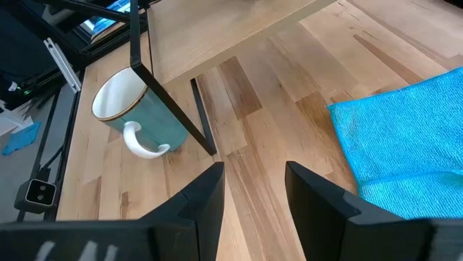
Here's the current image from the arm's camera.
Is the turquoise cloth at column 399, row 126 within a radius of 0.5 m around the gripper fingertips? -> yes
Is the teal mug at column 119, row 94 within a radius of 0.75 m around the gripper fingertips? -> yes
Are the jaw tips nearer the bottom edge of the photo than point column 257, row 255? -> no
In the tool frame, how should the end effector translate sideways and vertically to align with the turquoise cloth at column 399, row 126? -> 0.178 m right / 0.033 m down
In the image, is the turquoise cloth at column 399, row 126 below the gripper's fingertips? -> no
